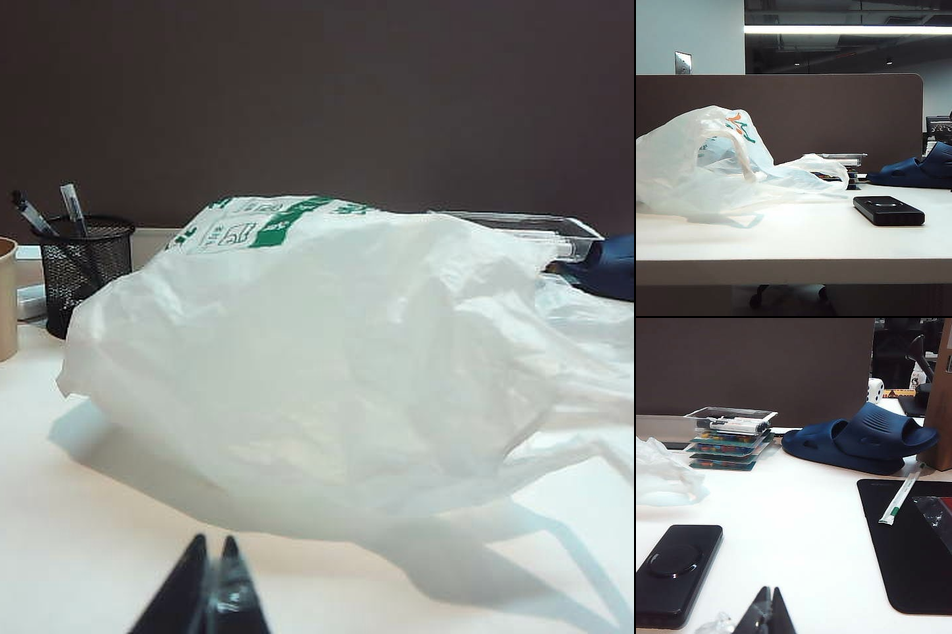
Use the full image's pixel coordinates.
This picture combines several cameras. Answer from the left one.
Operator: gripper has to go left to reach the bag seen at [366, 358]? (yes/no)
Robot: no
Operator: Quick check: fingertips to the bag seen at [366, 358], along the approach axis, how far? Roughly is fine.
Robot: about 20cm
